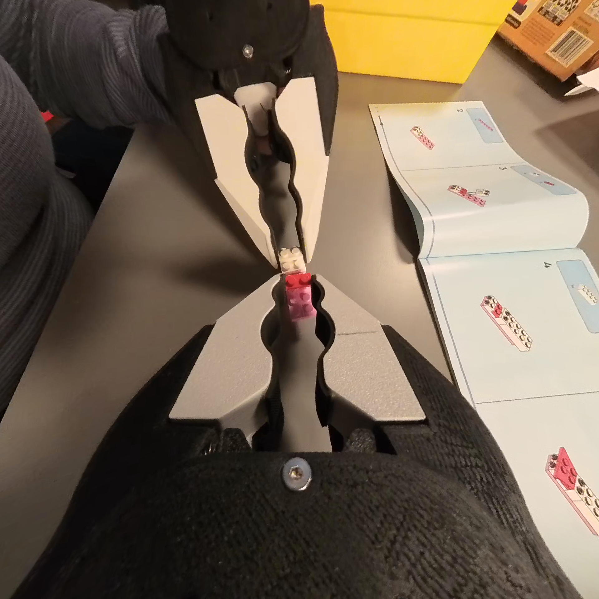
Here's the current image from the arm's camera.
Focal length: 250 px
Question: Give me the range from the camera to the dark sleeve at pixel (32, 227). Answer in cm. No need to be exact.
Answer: 20cm

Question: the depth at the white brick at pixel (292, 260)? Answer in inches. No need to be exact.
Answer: 6in

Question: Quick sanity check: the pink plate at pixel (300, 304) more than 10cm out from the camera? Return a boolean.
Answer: true

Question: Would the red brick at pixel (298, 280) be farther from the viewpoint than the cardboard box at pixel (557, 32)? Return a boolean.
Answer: false

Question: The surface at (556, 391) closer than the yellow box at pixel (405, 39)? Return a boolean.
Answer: true

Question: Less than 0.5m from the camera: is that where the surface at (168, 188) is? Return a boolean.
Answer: true

